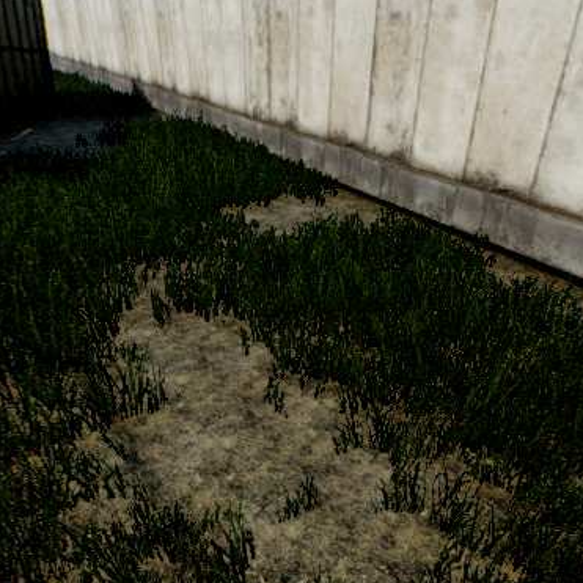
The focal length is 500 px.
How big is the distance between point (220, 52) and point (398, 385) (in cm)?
1222

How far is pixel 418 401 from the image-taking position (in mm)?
4378

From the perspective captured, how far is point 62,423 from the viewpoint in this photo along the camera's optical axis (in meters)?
3.81

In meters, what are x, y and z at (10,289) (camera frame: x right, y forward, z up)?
(-3.02, 5.62, -0.02)

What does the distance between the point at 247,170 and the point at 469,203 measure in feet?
14.7

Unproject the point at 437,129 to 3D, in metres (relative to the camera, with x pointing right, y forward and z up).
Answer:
(2.32, 8.36, 2.48)

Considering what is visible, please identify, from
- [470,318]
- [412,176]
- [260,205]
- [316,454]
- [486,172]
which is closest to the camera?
[316,454]

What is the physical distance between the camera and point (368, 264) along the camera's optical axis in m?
6.38

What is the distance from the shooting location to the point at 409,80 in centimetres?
871

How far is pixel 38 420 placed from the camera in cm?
413

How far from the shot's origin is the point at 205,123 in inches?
633

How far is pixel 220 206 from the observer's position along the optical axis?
944cm

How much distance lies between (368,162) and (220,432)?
23.5ft

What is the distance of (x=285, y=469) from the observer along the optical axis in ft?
11.9

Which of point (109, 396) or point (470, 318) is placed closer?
point (109, 396)

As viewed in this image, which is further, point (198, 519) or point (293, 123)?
point (293, 123)

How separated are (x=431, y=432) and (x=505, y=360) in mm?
969

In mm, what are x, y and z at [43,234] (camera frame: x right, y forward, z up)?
(-3289, 7039, 693)

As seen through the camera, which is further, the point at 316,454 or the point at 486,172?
the point at 486,172

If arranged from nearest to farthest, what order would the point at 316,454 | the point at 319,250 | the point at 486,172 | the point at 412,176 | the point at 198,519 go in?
the point at 198,519 → the point at 316,454 → the point at 319,250 → the point at 486,172 → the point at 412,176

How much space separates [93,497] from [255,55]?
11.7 meters

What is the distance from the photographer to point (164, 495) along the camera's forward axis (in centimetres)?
339

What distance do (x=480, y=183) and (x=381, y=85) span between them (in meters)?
2.73
